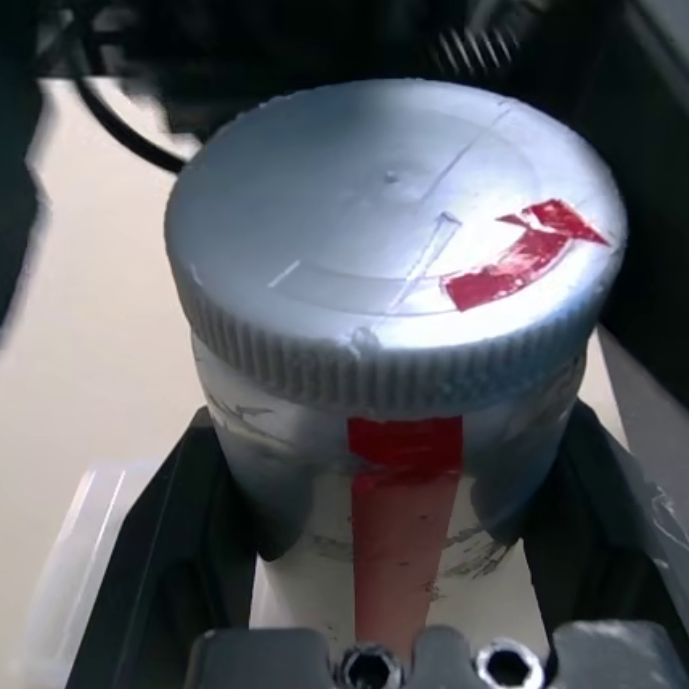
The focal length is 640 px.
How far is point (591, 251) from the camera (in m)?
0.073
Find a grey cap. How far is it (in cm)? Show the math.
Location: (402, 246)
Opposite edges: (167, 247), (622, 247)
Size in pixels = 622 − 167 = 455 px
True size ≈ 5.4 cm
Distance = focal length × true size ÷ size in pixels = 640 × 5.4 ÷ 455 = 7.6 cm
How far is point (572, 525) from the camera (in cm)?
9.8
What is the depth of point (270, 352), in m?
0.071
